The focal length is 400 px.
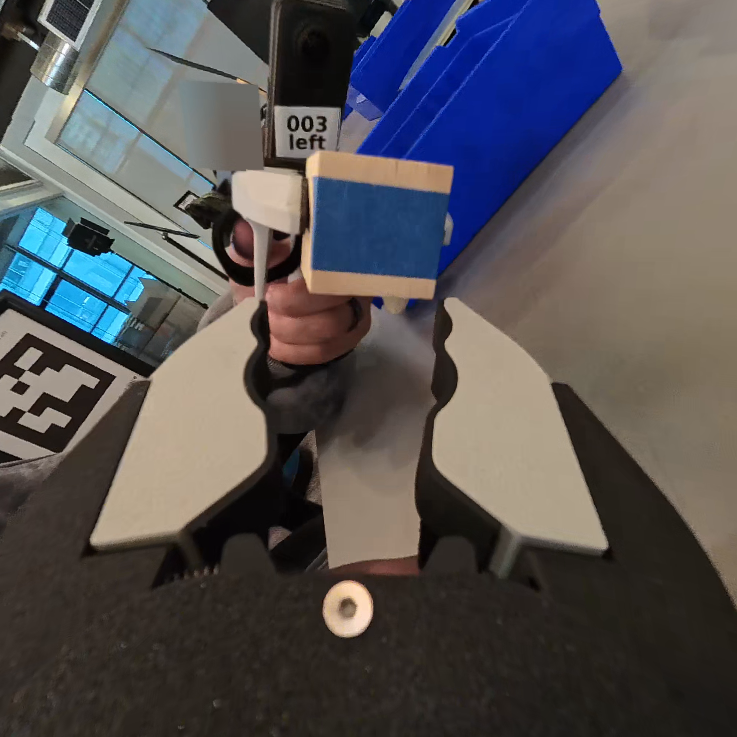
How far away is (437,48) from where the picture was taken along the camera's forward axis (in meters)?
0.440

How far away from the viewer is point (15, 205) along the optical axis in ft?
11.438

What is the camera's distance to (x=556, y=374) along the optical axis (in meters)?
0.232

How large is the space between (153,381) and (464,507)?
0.228 ft

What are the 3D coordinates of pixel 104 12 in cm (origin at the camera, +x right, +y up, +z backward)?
(-239.2, 323.4, -326.2)

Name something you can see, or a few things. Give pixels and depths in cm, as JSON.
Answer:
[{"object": "blue bin", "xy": [521, 101], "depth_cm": 30.8}]

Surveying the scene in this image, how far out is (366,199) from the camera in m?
0.112

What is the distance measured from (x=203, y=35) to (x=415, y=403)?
5.344m

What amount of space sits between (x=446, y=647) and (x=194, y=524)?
0.128 feet

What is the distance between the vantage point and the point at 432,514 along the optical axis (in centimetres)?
7.8

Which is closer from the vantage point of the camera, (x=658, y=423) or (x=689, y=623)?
(x=689, y=623)

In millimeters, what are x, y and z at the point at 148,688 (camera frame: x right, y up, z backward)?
(-23, -34, -45)

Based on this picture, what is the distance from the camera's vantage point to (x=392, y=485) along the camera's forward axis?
0.290m

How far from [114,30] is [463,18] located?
529.6cm

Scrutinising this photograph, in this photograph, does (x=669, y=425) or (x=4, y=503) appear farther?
(x=4, y=503)

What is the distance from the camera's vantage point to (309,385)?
348mm

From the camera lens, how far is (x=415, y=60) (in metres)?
0.717

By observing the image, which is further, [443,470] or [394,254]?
[394,254]
